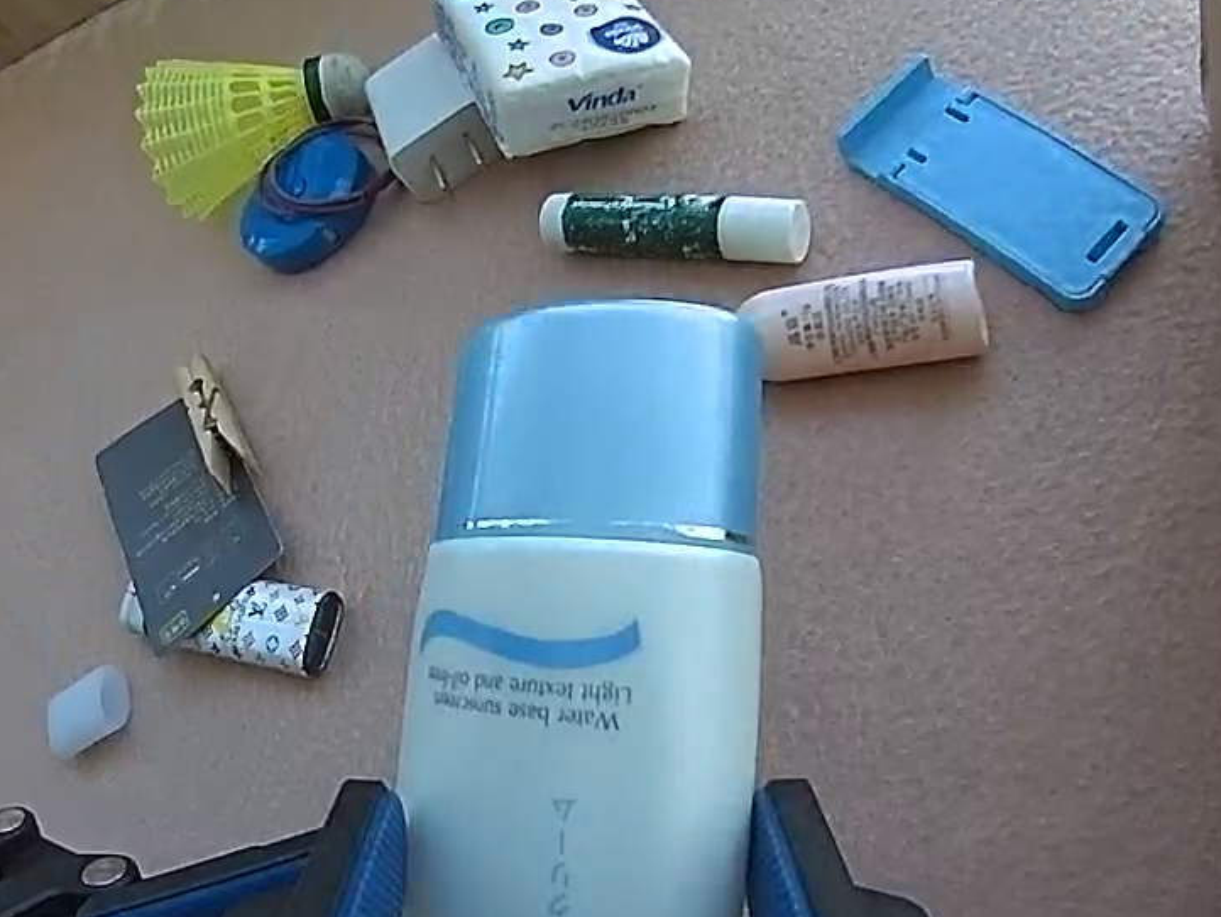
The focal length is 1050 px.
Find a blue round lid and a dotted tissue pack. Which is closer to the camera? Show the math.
Blue round lid: pixel (607, 423), depth ≈ 11.8 cm
Dotted tissue pack: pixel (550, 41), depth ≈ 25.8 cm
Depths: 11.8 < 25.8
Closer to the camera: blue round lid
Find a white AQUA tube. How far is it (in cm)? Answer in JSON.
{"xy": [587, 614], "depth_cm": 11.3}
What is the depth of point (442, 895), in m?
0.116
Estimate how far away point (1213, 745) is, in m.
0.166
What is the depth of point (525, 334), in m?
0.125
